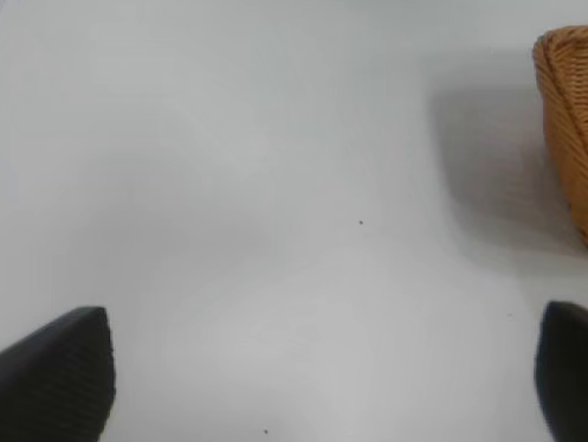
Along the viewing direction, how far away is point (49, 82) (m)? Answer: 0.574 meters.
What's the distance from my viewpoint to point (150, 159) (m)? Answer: 0.510 meters.
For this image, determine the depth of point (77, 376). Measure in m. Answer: 0.110 meters.
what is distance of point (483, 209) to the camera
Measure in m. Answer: 0.470 meters.
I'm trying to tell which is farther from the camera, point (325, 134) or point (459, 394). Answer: Point (325, 134).
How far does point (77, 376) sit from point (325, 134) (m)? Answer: 0.433 meters.
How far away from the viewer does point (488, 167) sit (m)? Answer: 0.499 meters.
